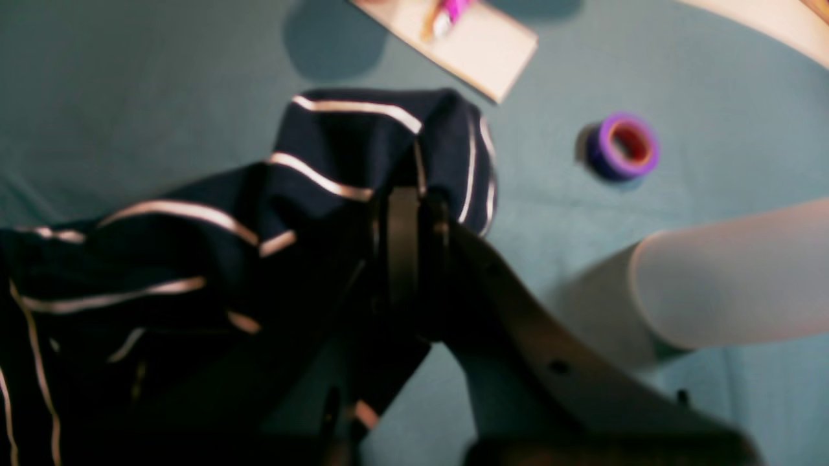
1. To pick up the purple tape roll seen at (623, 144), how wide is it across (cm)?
Around 5.4 cm
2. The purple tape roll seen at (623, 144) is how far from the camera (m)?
Around 0.275 m
